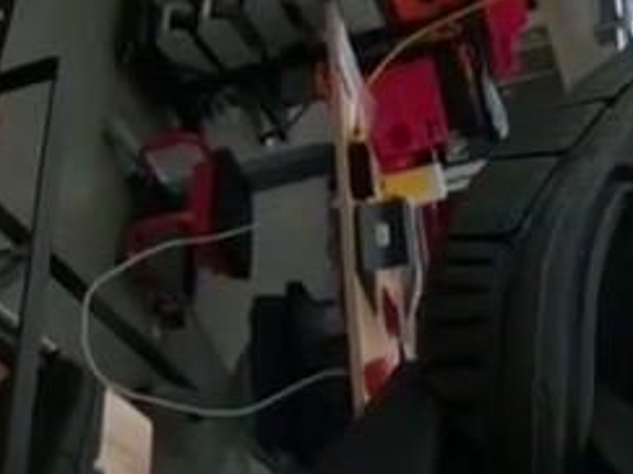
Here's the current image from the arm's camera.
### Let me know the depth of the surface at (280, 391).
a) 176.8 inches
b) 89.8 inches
b

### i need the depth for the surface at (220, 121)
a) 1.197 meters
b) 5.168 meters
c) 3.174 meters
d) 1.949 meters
c

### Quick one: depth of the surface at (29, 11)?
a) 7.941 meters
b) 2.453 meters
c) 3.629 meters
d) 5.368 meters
b

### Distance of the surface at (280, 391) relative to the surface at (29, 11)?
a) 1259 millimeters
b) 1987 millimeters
a

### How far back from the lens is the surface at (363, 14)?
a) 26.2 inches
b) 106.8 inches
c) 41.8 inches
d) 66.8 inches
b

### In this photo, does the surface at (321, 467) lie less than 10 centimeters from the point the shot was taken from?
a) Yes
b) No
a

